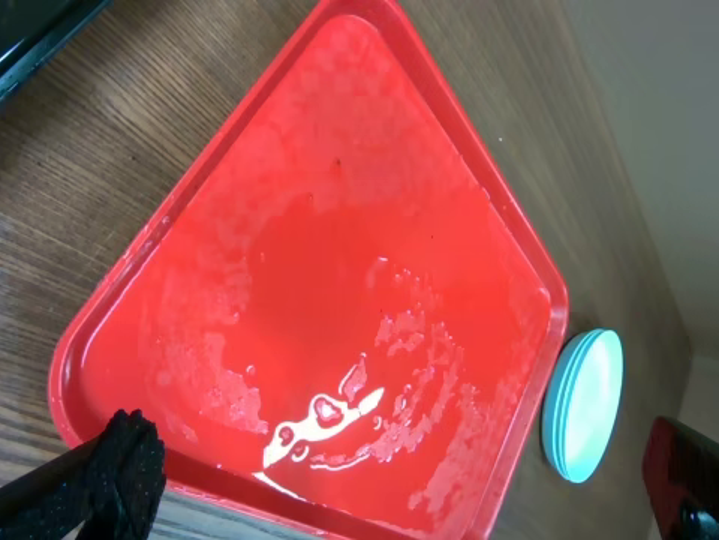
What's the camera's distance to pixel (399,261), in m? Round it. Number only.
0.35

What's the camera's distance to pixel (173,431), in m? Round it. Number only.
0.25

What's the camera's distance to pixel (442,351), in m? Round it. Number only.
0.39

